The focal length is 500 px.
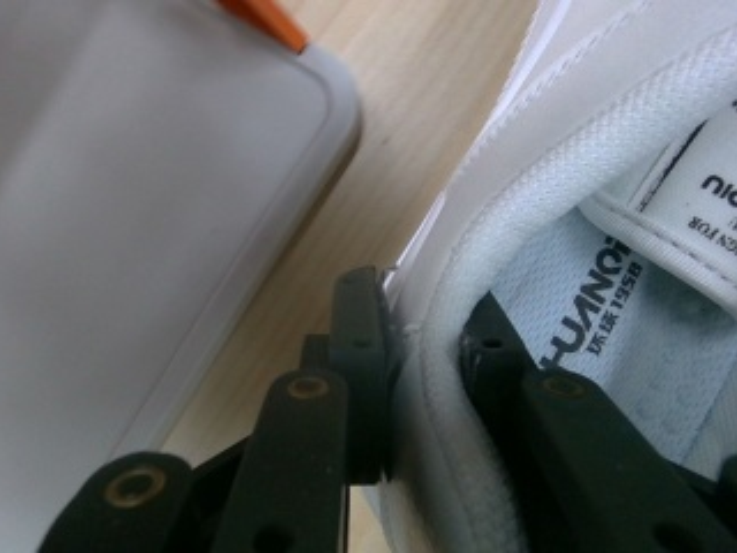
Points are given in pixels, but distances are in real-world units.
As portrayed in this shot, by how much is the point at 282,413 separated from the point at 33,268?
0.17 meters

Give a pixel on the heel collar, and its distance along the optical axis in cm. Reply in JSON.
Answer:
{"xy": [434, 381], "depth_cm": 8.3}

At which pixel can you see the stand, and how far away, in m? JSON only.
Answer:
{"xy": [77, 217], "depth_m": 0.186}

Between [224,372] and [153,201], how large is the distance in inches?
2.74

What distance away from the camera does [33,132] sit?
7.35 inches

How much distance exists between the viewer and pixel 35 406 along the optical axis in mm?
186

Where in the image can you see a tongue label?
(726,197)

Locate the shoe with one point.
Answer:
(604, 286)

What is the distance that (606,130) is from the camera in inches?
3.09

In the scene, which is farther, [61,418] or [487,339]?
[61,418]

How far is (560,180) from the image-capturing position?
0.08 meters

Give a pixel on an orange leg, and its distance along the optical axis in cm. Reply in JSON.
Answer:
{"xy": [266, 24], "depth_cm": 17.2}

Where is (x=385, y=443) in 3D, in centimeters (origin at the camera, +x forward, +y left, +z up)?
(8.2, -0.3, -2.7)

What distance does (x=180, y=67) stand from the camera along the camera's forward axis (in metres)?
0.18

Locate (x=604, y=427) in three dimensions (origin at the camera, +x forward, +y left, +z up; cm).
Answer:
(6.3, -3.0, -1.9)

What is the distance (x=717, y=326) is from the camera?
153 millimetres

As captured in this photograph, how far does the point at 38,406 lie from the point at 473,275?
7.18 inches

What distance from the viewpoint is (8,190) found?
0.19m

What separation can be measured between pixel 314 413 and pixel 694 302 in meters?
0.14

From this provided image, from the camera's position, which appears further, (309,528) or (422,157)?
(422,157)

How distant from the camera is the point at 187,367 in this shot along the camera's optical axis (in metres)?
0.19

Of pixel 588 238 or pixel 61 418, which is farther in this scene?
pixel 61 418
